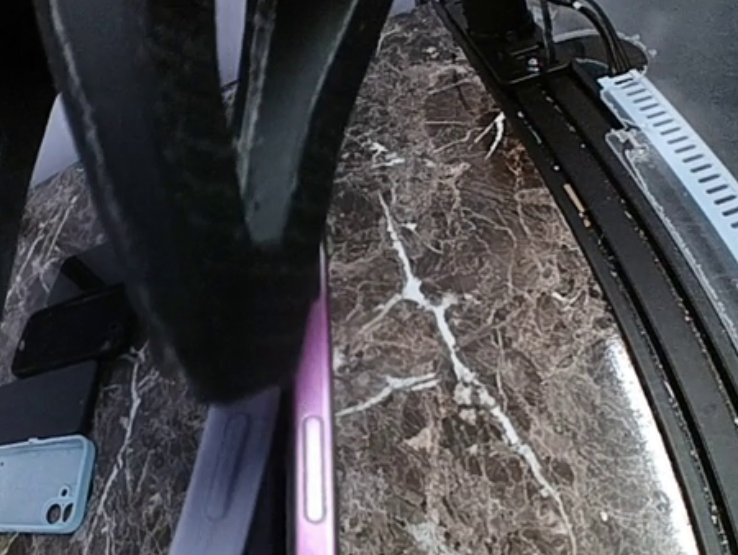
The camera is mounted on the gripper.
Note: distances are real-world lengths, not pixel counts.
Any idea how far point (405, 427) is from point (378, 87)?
35.4cm
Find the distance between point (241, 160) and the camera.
6.8cm
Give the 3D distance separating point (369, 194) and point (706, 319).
26.1cm
